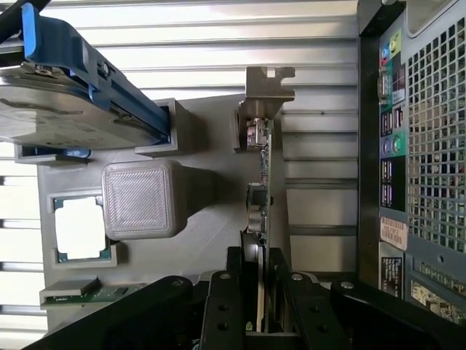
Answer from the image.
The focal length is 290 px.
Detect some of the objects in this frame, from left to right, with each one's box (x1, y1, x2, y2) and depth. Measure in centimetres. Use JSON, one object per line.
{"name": "hard drive", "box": [0, 5, 170, 149], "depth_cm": 10.9}
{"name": "green RAM module", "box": [41, 284, 146, 308], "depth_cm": 23.9}
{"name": "gray plastic box", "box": [102, 160, 210, 241], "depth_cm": 10.4}

